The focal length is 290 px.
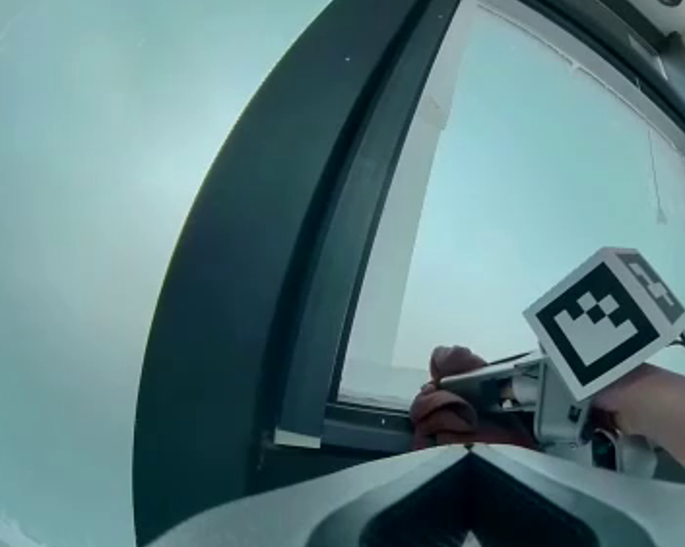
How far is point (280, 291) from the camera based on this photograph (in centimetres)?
19.0

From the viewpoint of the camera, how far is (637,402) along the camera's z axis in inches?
3.78

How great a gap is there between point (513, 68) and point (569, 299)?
1.665 ft

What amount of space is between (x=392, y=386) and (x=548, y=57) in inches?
27.05

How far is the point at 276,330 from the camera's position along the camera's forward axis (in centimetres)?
19.2

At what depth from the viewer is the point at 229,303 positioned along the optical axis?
18.6 centimetres

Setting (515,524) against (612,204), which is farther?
(612,204)

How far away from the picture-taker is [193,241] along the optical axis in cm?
19.4

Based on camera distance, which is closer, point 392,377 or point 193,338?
point 193,338

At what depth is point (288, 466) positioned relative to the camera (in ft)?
0.66

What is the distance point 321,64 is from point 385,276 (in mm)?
205

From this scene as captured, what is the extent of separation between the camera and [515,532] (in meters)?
0.06

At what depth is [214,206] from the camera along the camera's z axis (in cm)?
20.1

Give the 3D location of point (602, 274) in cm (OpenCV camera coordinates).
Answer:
(13.2, -0.3, 11.2)

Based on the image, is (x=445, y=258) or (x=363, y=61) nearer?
(x=363, y=61)

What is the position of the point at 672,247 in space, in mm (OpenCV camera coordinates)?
(657, -82, 353)

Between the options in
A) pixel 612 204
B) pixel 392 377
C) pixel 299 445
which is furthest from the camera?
pixel 612 204

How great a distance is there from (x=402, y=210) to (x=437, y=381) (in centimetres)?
19.2

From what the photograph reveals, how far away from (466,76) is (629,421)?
0.50 metres

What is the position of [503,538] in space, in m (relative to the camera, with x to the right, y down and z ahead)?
(0.045, 0.088, 0.063)

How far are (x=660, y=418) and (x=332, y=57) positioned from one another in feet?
1.18

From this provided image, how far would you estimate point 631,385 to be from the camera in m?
0.10

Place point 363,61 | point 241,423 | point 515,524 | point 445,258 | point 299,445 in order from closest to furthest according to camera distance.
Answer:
point 515,524 < point 241,423 < point 299,445 < point 363,61 < point 445,258
